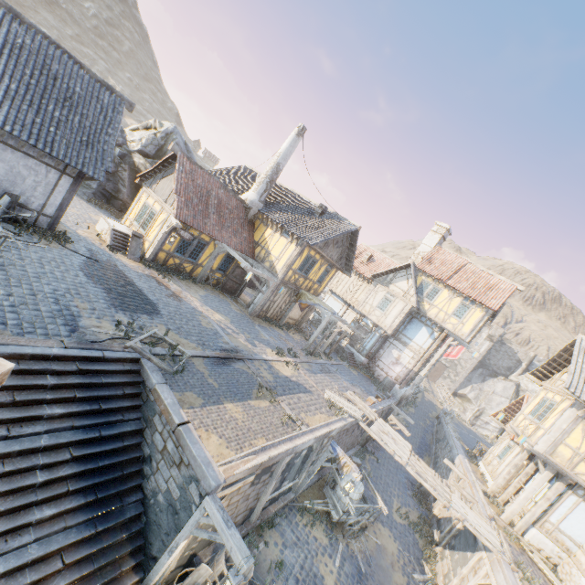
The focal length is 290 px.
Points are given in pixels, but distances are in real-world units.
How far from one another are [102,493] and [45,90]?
482 inches

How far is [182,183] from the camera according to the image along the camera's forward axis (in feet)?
49.8

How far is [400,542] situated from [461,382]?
4737cm

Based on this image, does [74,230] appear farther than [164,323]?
Yes

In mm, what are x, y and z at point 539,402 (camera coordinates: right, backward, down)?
(13617, -16109, 6066)

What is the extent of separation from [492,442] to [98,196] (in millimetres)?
45958

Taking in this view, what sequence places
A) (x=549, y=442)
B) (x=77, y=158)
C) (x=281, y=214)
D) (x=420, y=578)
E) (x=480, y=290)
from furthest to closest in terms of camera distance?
1. (x=480, y=290)
2. (x=281, y=214)
3. (x=549, y=442)
4. (x=420, y=578)
5. (x=77, y=158)

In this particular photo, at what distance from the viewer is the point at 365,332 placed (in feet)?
85.0

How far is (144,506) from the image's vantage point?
281 inches

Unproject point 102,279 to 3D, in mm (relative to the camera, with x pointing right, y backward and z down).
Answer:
(-7148, -11023, -499)

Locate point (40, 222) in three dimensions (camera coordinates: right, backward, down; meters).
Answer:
(-9.63, -11.19, -2.67)

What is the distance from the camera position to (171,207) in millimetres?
15211

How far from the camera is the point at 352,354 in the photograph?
25516 mm

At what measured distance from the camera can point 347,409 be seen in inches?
566

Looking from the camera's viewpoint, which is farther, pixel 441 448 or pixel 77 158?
pixel 441 448

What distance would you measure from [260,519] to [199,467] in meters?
5.01

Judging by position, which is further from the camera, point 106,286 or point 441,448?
point 441,448

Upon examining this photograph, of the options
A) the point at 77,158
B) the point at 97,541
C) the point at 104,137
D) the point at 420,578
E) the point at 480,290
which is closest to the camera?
the point at 97,541

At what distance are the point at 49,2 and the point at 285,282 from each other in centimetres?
8717

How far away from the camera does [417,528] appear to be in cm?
1562

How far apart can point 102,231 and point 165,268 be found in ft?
11.2

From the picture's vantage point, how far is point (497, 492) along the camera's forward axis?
18203mm

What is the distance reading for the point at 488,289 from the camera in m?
23.0
